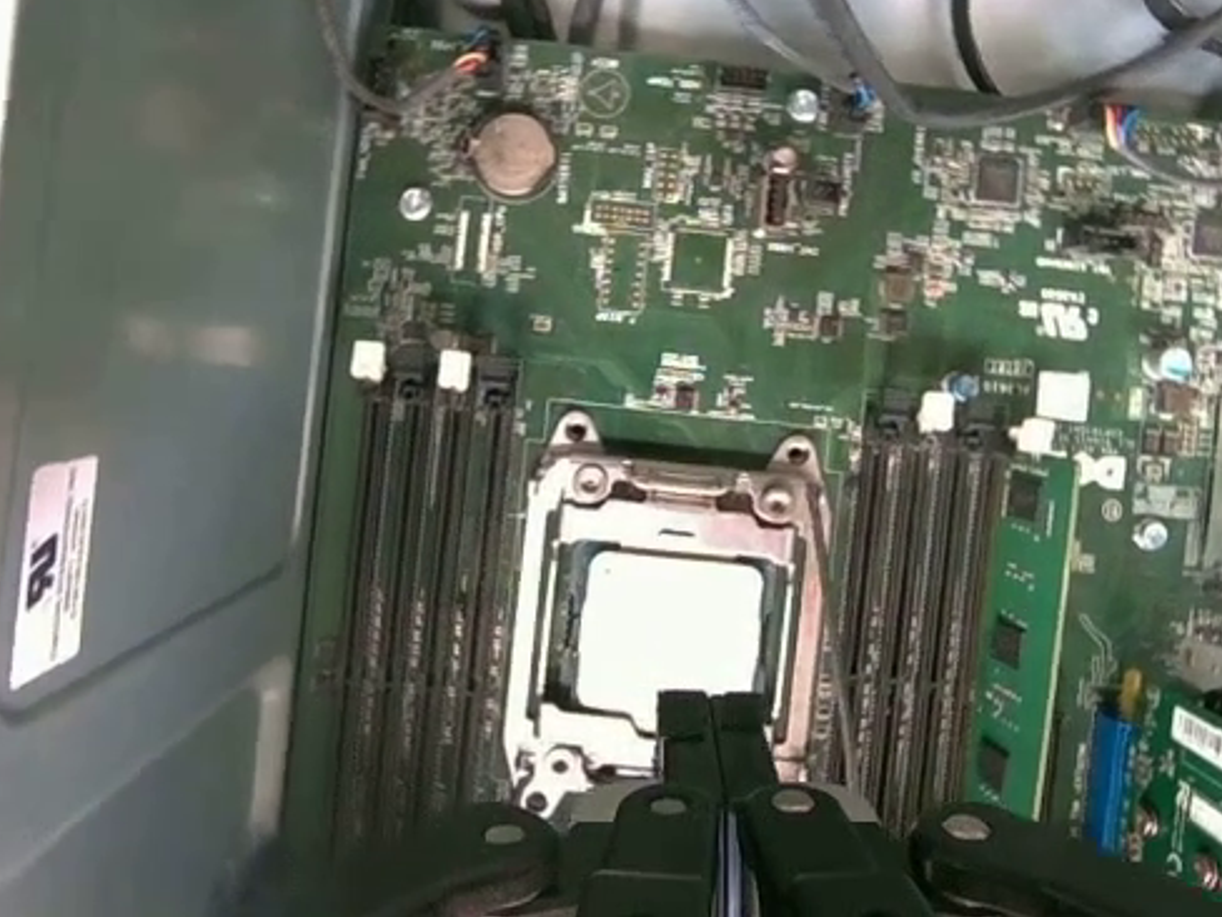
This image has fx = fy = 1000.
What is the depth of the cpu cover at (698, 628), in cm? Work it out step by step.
Actual size ≈ 7.9 cm
Opposite edges: (514, 607), (827, 643)
Size in the image = sqrt((827 - 514)^2 + (643 - 607)^2) = 315 px
Distance from the camera = focal length * actual size / size in the image = 1000 * 7.9 / 315 = 25.1 cm
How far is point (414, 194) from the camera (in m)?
0.248
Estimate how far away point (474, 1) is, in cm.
26.6
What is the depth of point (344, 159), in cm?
24.6
